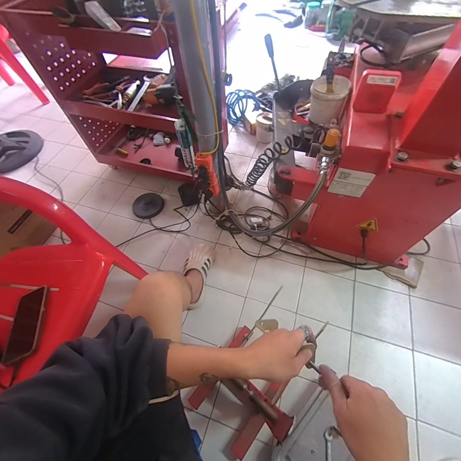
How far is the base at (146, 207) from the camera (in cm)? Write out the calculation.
Edges: (132, 205), (164, 205)
Actual size ~ 17.1 cm
Apparent size = 164 - 132 = 32 px
Focal length ~ 230 px
Distance from the camera = focal length * actual size / apparent size = 230 * 17.1 / 32 = 122.9 cm
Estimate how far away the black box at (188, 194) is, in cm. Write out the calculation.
Edges: (188, 182), (188, 206)
Actual size ~ 13.3 cm
Apparent size = 206 - 182 = 24 px
Distance from the camera = focal length * actual size / apparent size = 230 * 13.3 / 24 = 127.5 cm
